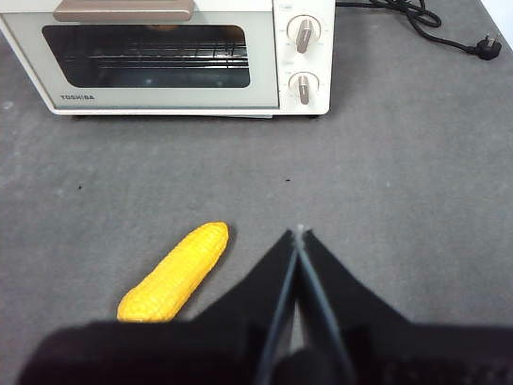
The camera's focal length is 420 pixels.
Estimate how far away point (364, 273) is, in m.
0.441
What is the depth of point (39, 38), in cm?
47.4
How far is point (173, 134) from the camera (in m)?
0.568
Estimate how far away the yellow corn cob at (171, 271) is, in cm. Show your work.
True span ≈ 4.1 cm
Edge pixels: (161, 261), (192, 292)
Span in the image = √((192 - 161)² + (292 - 261)²) = 44 px
Distance from the camera = focal length × true span / span in the image = 420 × 4.1 / 44 = 39.1 cm
